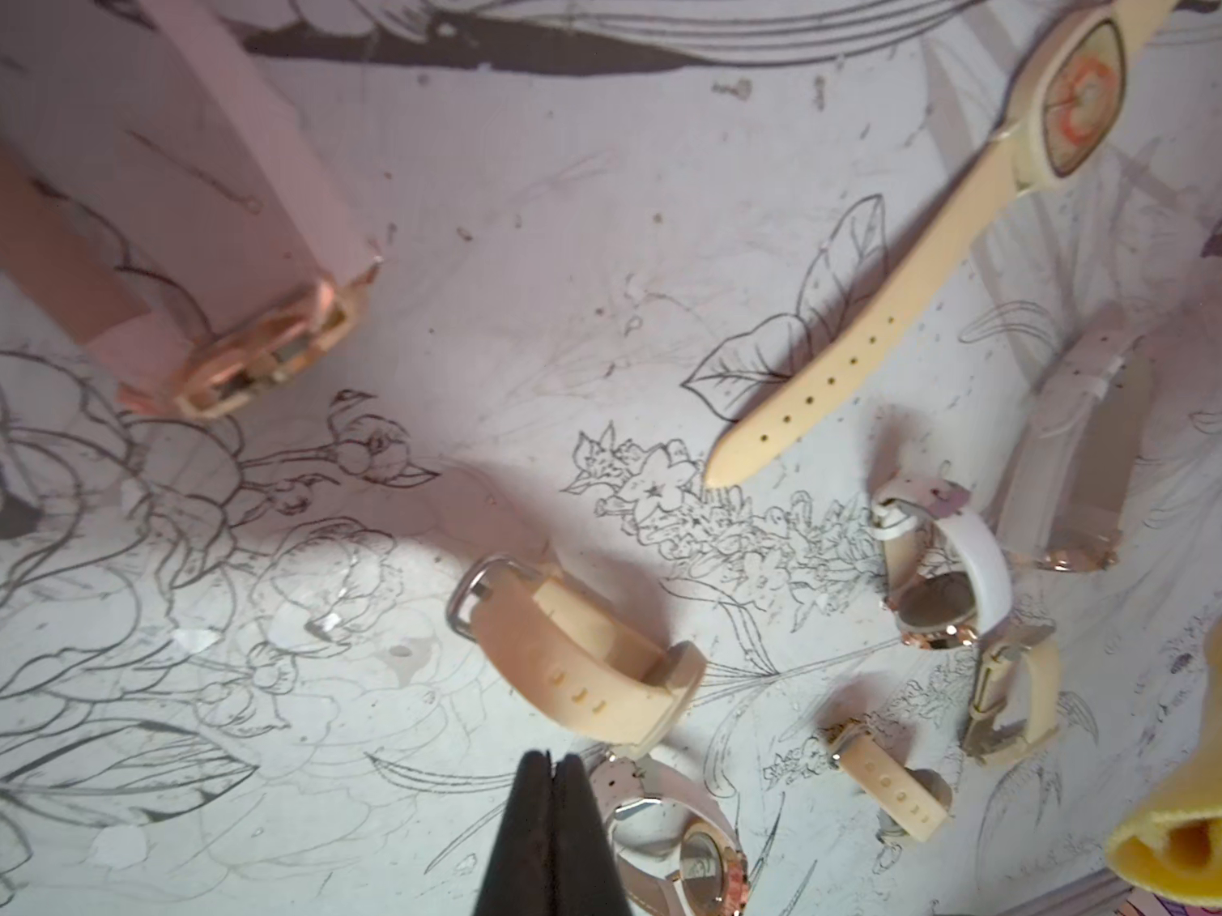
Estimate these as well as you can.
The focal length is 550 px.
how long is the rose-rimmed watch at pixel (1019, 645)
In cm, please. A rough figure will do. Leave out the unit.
6
